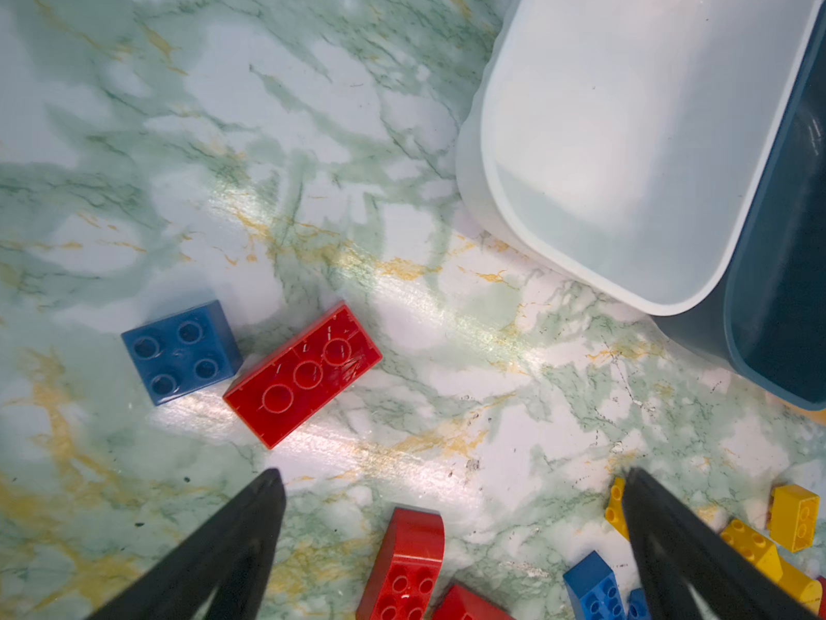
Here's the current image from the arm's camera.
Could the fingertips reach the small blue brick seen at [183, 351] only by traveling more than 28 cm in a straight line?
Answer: No
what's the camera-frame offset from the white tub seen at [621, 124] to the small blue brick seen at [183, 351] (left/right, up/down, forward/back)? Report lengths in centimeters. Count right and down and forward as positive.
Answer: [-23.1, +12.9, -8.6]
